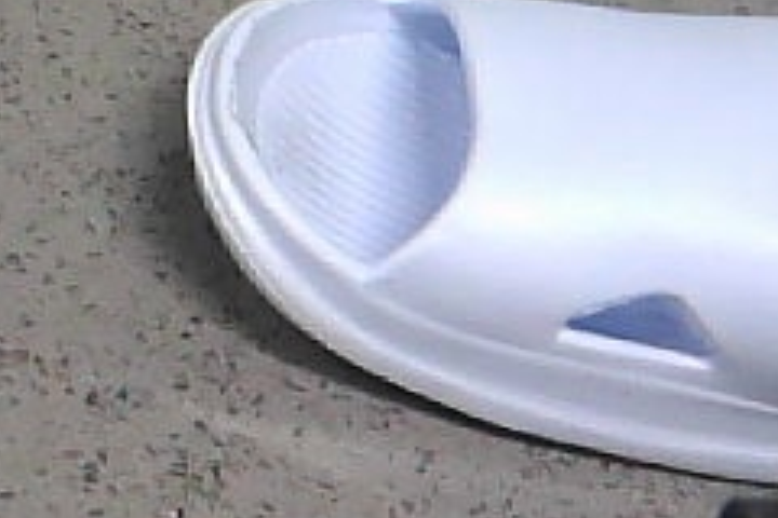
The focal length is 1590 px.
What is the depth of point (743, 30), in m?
0.326
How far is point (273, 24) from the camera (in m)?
0.306
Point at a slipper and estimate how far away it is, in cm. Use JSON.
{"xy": [601, 228], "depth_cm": 28.2}
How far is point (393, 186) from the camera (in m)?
0.297
